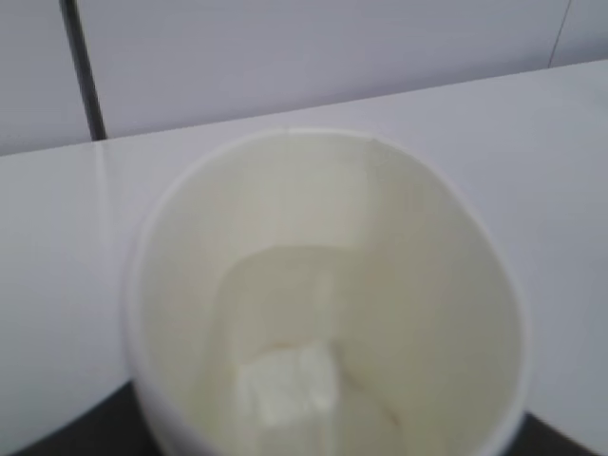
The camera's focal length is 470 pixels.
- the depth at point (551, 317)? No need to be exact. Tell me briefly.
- The camera sees point (551, 317) at a depth of 17 cm.
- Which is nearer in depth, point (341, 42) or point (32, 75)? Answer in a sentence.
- When point (341, 42) and point (32, 75) are compared by distance to the camera, the closer is point (32, 75).
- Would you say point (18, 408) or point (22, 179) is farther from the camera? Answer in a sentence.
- Measured from the camera, the farther of point (18, 408) and point (22, 179) is point (22, 179).
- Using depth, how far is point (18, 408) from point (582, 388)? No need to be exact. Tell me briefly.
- As the crow flies, point (18, 408) to point (582, 388) is 17 cm.
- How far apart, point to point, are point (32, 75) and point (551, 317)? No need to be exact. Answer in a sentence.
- Point (551, 317) lies at a distance from point (32, 75) of about 27 cm.
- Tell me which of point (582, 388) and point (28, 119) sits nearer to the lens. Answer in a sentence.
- Between point (582, 388) and point (28, 119), the one more in the foreground is point (582, 388).
